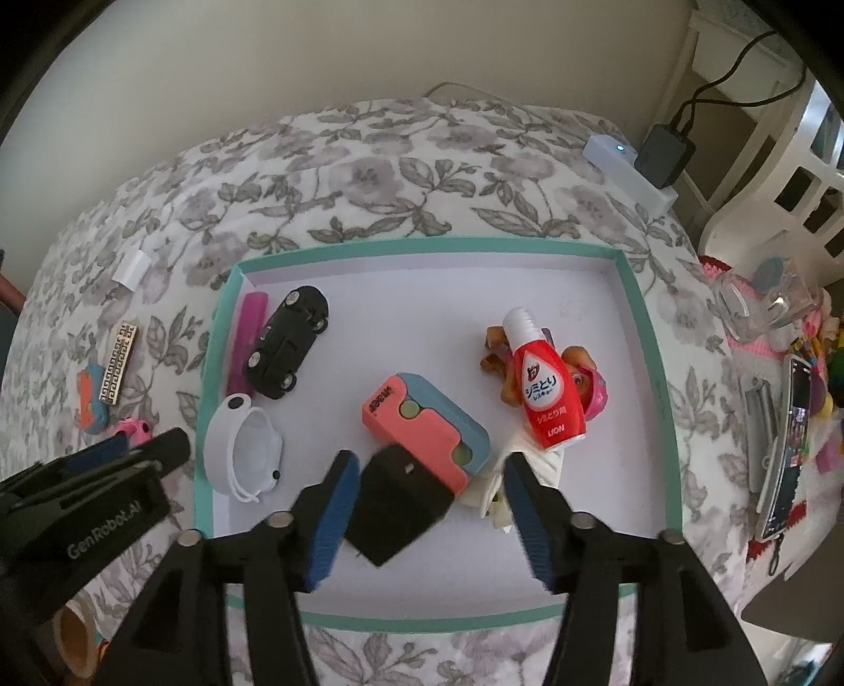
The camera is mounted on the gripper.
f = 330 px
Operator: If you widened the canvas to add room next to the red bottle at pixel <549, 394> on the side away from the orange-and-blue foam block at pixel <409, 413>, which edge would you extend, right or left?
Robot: right
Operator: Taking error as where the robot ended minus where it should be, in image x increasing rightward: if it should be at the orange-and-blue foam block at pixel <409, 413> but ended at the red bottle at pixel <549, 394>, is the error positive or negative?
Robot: positive
